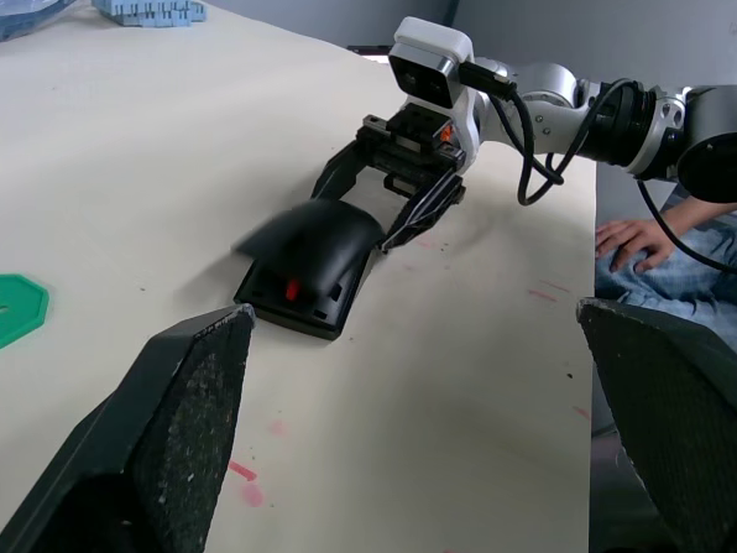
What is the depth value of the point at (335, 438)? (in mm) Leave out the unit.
206
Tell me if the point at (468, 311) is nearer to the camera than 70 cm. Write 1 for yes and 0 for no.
1
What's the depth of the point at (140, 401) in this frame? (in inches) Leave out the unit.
2.5
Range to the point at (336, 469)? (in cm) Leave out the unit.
19.4
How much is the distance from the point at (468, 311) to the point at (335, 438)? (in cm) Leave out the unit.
12.8
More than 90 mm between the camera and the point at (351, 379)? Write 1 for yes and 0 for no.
1
